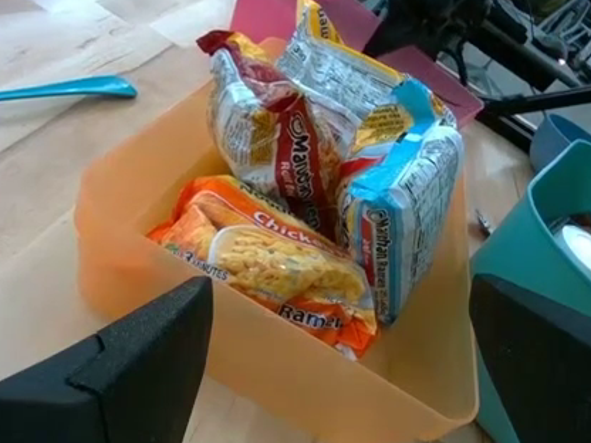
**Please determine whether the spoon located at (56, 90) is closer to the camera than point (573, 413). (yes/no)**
No

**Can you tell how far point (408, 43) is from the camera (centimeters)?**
51.6 cm

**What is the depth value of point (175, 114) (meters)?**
0.236 m

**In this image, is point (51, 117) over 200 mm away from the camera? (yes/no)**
Yes

